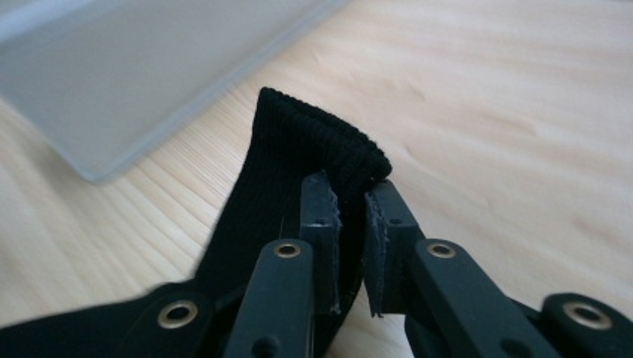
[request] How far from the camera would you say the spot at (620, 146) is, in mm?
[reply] 173
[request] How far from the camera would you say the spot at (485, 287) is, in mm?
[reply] 58
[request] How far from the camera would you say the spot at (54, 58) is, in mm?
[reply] 179
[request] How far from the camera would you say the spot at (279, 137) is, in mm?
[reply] 141
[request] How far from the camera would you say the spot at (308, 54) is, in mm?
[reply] 292
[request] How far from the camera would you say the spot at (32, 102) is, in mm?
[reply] 180
